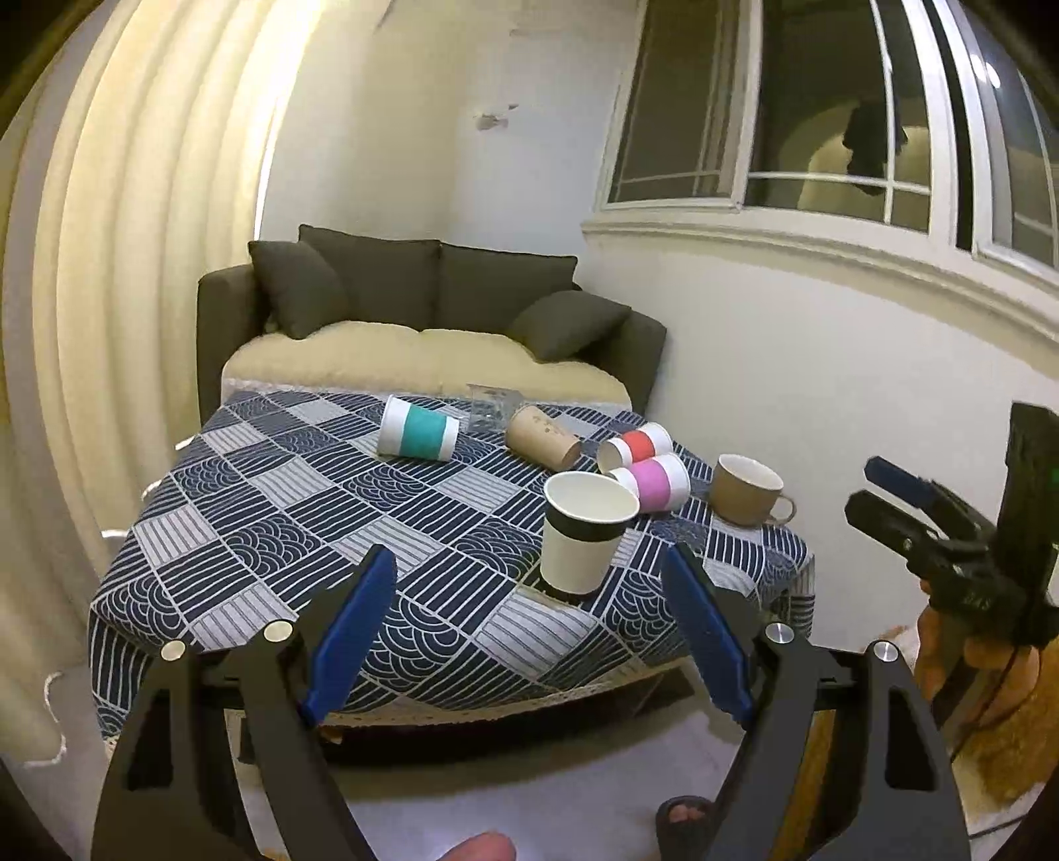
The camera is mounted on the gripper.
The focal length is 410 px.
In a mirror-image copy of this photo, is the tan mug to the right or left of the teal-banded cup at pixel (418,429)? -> left
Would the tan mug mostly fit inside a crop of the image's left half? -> no
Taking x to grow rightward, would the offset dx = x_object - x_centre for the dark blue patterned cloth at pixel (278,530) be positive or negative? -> negative
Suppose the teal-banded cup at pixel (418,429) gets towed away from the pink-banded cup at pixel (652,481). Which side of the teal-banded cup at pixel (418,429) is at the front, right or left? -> left
